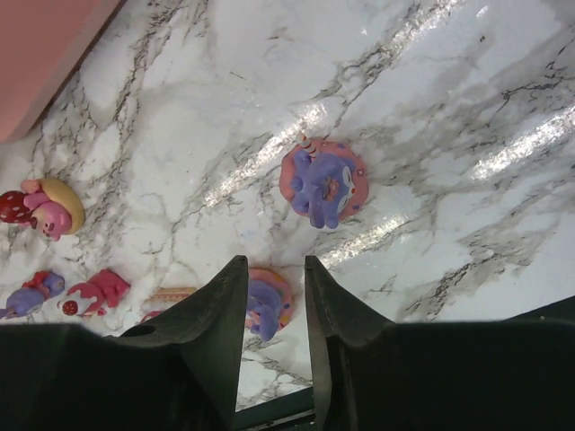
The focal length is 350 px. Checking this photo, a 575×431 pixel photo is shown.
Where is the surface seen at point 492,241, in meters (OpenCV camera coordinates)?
(0.137, 0.016, 0.237)

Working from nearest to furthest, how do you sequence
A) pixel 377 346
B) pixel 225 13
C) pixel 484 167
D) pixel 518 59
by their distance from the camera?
1. pixel 377 346
2. pixel 518 59
3. pixel 484 167
4. pixel 225 13

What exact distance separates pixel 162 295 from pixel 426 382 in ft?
1.13

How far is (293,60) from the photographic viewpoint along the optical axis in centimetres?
24.0

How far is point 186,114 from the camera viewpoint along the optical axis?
28.1 centimetres

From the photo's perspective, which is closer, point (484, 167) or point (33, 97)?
point (484, 167)

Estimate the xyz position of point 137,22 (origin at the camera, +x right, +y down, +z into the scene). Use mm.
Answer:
(-117, -149, 268)

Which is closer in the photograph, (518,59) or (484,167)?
(518,59)

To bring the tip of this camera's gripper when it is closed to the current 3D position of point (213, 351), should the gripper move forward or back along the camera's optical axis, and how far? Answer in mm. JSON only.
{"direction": "back", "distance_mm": 72}

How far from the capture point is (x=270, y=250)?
0.978 feet

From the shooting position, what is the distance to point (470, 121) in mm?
218

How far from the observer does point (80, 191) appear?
34.7 centimetres

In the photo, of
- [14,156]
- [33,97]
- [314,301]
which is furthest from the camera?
[14,156]

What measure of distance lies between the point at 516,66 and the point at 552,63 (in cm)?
1.8

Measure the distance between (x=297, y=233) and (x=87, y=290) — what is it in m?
0.21

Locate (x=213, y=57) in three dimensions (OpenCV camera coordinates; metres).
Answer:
(-0.056, -0.117, 0.258)

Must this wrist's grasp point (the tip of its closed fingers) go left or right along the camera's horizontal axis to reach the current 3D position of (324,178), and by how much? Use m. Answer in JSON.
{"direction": "right", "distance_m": 0.026}

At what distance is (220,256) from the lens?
31.7 centimetres

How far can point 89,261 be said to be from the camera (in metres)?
0.38

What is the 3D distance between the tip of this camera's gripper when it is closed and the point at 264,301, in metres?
0.12

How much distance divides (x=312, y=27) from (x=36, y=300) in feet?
1.26

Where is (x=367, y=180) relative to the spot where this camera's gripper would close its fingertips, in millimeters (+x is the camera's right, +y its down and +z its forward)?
(60, -46, 98)

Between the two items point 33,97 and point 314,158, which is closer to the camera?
point 314,158

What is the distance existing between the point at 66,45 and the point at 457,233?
316 millimetres

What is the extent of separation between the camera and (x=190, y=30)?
0.26 m

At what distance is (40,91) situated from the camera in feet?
0.93

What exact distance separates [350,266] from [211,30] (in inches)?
8.02
